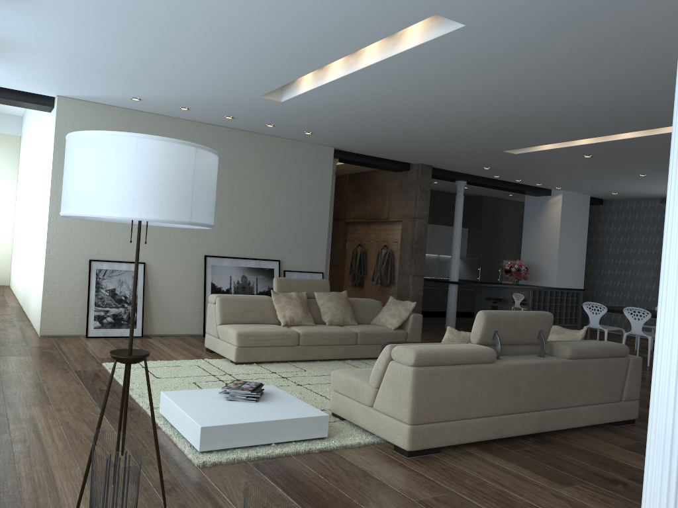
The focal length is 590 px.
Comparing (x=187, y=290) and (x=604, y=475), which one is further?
(x=187, y=290)

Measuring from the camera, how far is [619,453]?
422cm

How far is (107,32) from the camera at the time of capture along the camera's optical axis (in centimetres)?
493

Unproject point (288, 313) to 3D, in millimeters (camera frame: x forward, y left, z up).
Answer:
(7001, 604, -707)

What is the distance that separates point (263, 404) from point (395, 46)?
310 cm

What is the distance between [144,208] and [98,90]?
5134 mm

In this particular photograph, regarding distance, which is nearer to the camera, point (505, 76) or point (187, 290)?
point (505, 76)

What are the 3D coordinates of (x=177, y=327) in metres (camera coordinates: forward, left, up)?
(8.16, 2.24, -1.02)

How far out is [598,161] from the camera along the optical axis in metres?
8.92

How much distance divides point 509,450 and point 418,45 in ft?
10.3

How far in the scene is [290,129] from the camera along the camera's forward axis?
827cm

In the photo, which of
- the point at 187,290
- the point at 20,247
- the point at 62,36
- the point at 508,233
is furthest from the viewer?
the point at 508,233

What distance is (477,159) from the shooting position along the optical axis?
31.4ft

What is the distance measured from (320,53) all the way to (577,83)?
7.75ft

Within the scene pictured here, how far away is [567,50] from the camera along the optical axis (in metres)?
4.57

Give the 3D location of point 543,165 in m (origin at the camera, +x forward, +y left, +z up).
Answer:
(9.66, -3.36, 1.45)

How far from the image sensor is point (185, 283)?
8.20m

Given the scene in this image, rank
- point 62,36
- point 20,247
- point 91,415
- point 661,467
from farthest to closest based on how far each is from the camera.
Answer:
point 20,247
point 62,36
point 91,415
point 661,467

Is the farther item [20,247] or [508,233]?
[508,233]

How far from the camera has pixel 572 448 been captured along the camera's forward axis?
14.0ft

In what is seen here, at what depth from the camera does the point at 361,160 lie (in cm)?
1001

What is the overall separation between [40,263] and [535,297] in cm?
921

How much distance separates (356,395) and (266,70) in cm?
322
